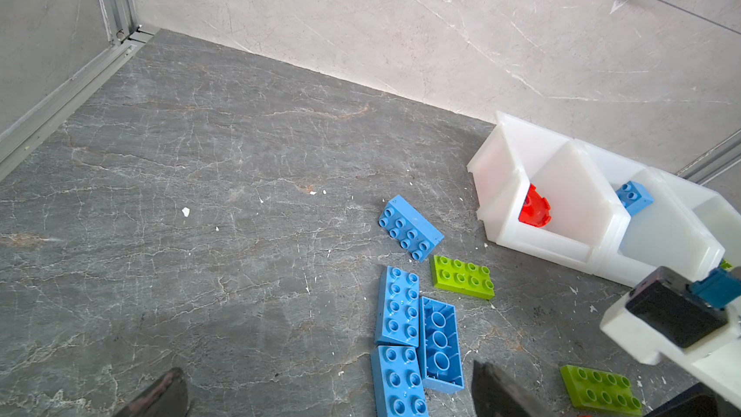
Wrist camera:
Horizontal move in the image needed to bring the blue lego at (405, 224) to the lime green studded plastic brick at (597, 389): right.
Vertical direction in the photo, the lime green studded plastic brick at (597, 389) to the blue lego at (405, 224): up.
